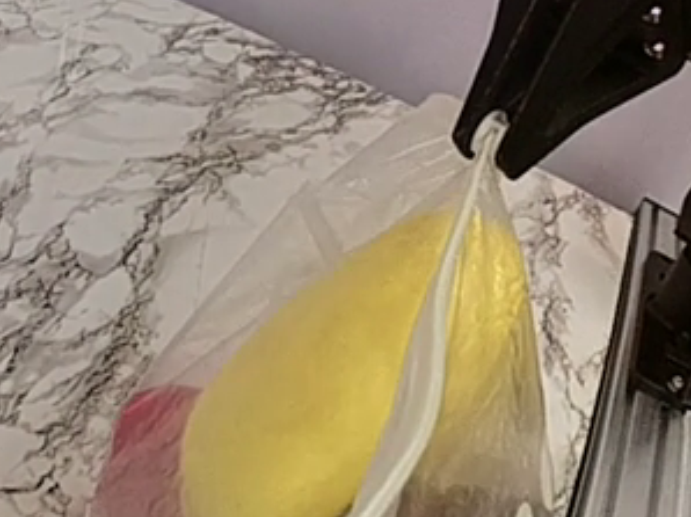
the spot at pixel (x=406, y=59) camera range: 81.3 cm
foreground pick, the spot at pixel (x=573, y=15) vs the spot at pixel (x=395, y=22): the spot at pixel (x=573, y=15)
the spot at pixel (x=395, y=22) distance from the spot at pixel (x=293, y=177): 27.7 cm
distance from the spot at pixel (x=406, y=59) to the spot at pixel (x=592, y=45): 63.1 cm
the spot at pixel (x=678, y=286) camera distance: 56.3 cm
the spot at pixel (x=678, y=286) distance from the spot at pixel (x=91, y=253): 42.3 cm
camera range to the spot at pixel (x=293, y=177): 61.6 cm
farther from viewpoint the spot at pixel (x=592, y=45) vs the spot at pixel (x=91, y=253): the spot at pixel (x=91, y=253)
